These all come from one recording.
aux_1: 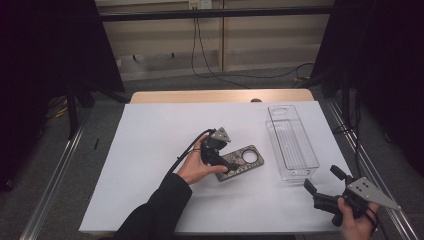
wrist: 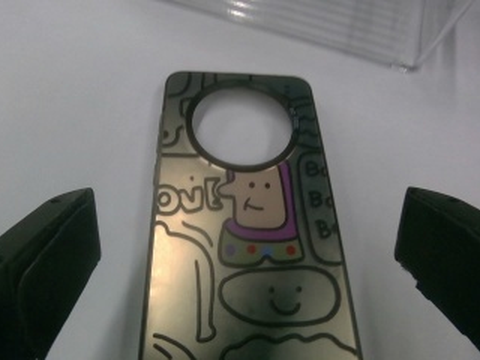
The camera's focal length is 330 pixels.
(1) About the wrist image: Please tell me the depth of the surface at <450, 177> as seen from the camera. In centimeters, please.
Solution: 17.8 centimetres
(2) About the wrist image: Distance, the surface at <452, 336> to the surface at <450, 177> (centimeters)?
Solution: 8.0 centimetres
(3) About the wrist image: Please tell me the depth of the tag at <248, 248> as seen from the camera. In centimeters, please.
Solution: 13.1 centimetres
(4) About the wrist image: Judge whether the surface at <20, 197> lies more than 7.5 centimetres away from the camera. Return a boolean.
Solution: true
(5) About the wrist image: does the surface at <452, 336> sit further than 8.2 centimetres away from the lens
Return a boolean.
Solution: true
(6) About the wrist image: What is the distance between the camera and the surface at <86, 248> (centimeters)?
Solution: 8.1 centimetres
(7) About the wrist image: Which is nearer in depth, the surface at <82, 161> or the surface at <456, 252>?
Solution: the surface at <456, 252>
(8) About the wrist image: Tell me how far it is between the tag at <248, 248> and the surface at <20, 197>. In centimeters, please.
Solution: 10.6 centimetres
